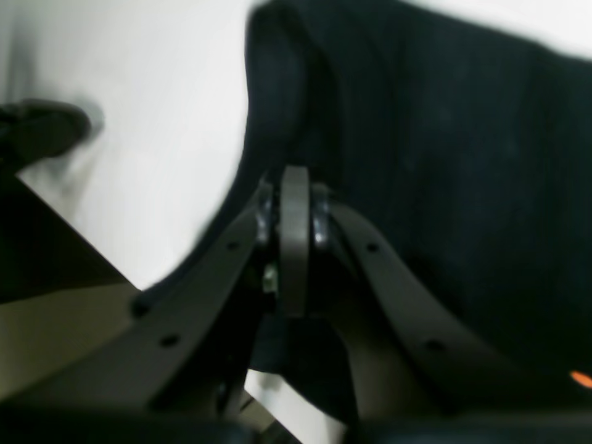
**Question:** closer one? the point at (572, 87) / the point at (257, 105)
**Answer:** the point at (572, 87)

**Question:** Please estimate how far the point at (588, 378) lies from the black fabric at (490, 185). Answer in inches.
**Answer:** around 3.8 inches

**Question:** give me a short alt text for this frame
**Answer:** Blurry wrist-camera view of a dark gripper over dark cloth on a white surface.

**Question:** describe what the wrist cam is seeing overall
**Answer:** A dark piece of fabric, possibly a garment, is spread over a white surface. A dark gripper reaches in from the bottom of the frame over the cloth, and another dark object pokes in from the left. The image is blurry, with a brownish area visible past the edge of the white surface at the lower left.

**Question:** camera to the black fabric at (490, 185) distance pls
Answer in inches.
**Answer:** around 6.7 inches

**Question:** Quick check: how far is the point at (433, 61) from the point at (559, 129) (inches)?
**Answer:** around 2.8 inches

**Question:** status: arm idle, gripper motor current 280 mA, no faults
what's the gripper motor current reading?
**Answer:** 280 mA

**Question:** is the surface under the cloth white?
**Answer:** Yes, it's white.

